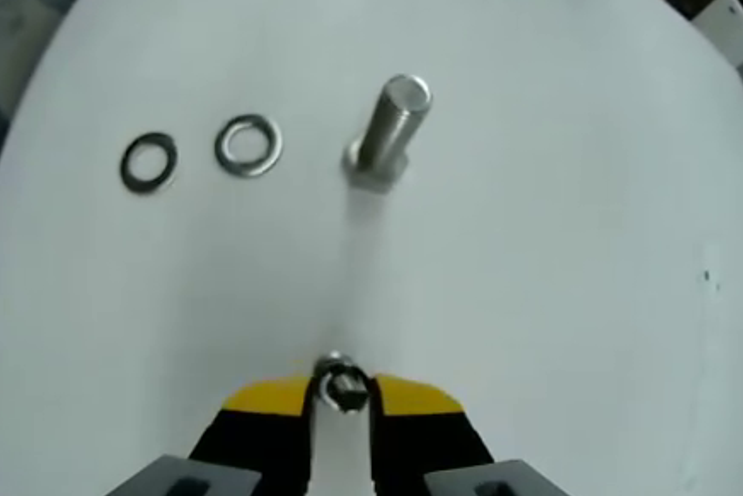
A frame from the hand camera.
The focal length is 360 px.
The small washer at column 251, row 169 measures 35 millimetres across.
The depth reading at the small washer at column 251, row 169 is 179 millimetres.
